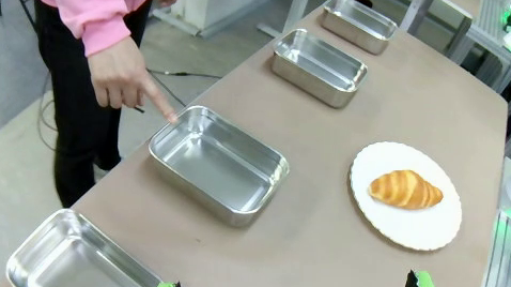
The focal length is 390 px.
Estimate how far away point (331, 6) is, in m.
0.951
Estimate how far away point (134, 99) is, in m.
0.544
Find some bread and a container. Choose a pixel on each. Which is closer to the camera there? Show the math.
Bread: at (405, 190), depth ~ 61.1 cm
Container: at (202, 192), depth ~ 50.9 cm
Depths: 50.9 < 61.1
Closer to the camera: container
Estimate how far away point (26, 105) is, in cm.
164.2
